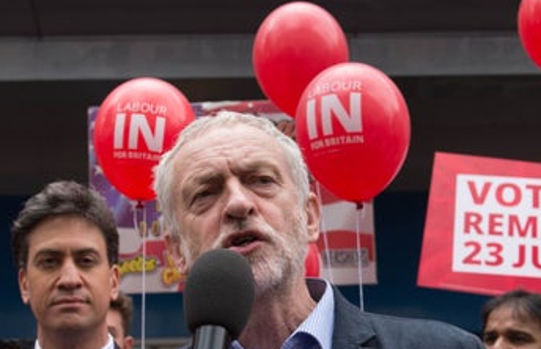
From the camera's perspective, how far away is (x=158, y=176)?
7.24 feet

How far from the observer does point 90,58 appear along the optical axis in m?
7.80

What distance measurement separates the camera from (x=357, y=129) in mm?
3983

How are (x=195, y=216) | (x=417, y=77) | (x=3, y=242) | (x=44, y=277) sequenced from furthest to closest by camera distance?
1. (x=3, y=242)
2. (x=417, y=77)
3. (x=44, y=277)
4. (x=195, y=216)

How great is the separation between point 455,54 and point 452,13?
29 cm

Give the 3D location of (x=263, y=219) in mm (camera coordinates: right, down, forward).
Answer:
(-12, 78, 2007)

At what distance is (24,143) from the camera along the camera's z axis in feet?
29.7

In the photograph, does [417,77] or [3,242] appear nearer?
[417,77]

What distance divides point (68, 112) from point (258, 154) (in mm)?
6832

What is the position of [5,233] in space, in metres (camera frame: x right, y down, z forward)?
(-2.11, 0.47, 9.25)

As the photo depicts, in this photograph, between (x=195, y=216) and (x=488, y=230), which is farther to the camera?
(x=488, y=230)

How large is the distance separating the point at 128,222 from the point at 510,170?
1.68m

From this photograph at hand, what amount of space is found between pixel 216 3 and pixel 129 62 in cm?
73

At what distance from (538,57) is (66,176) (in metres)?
4.99

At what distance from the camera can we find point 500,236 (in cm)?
485

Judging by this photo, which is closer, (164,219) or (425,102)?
(164,219)

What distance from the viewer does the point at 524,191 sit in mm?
4913

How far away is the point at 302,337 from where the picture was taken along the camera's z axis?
1868 millimetres

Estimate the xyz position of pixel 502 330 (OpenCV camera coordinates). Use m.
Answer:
(0.84, 0.57, 4.19)

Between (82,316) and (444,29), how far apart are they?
502cm

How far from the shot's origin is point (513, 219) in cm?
485

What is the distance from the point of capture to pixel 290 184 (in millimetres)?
2090

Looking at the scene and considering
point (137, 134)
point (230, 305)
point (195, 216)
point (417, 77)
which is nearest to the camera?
point (230, 305)
